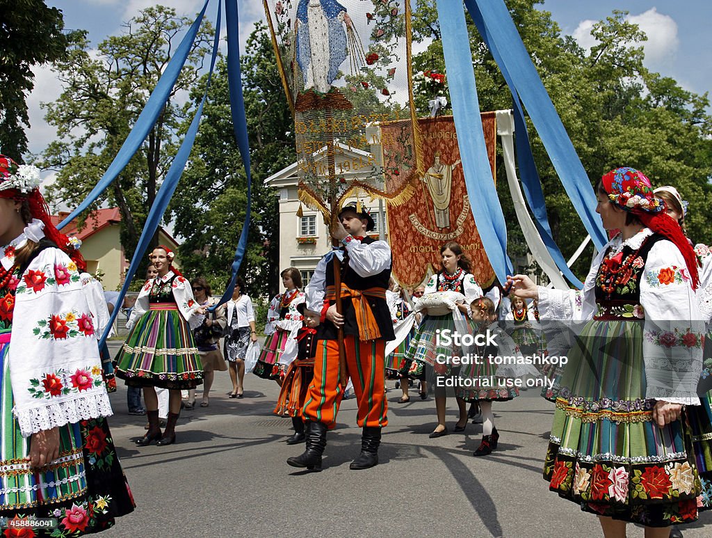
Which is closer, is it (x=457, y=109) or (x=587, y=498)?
(x=587, y=498)

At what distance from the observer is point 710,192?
98.3ft

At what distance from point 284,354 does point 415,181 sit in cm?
280

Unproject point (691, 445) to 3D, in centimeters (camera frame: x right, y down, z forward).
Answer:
(154, 81, 315)

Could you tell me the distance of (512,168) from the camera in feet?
25.3

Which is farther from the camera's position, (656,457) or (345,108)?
(345,108)

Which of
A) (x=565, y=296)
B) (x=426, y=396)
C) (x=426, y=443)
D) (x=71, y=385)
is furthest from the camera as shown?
(x=426, y=396)

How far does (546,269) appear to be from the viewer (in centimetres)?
480

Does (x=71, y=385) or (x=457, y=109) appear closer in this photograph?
(x=71, y=385)

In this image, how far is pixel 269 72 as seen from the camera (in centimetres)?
3516

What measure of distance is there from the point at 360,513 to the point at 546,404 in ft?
19.2

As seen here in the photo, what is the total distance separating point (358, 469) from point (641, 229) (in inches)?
129

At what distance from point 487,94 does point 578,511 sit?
1986cm

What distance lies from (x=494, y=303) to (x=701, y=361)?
4206mm

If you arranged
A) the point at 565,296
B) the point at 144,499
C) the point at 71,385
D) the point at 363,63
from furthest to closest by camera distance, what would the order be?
the point at 363,63 > the point at 144,499 > the point at 565,296 > the point at 71,385

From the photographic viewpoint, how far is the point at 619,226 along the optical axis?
3346mm

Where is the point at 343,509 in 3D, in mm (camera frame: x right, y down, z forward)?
(-84, 1563, 4469)

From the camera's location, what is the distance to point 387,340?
5887 mm

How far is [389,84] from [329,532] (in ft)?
11.5

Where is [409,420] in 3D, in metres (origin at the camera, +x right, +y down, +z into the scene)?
(0.66, 1.87, 8.50)

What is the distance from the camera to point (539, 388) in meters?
9.89

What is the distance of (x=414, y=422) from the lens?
831 centimetres

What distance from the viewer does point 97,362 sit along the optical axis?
2.79m
